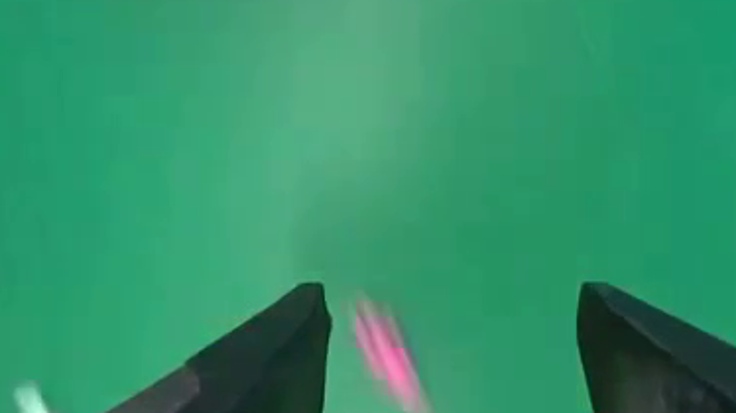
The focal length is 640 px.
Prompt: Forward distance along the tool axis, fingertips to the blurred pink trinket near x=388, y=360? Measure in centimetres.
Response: 12.4

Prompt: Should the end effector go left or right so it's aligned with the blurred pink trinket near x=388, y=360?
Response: left

